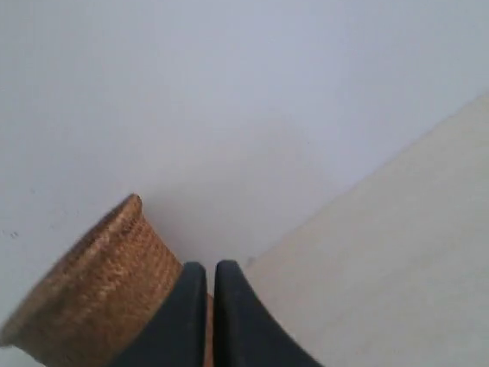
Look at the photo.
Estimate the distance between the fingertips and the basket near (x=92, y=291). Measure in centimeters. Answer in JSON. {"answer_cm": 41.9}
